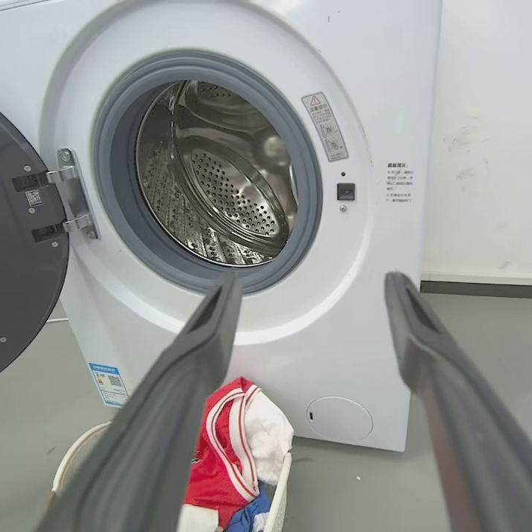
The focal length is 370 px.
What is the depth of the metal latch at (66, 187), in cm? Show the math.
Actual size ≈ 11.3 cm
Endpoints: (57, 156), (80, 230)
Size in pixels = √((80 - 57)² + (230 - 156)²) = 77 px
Depth = focal length × actual size / size in pixels = 370 × 11.3 / 77 = 54.3 cm
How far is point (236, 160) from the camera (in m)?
0.864
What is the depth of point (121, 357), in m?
0.670
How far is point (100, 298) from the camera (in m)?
0.614
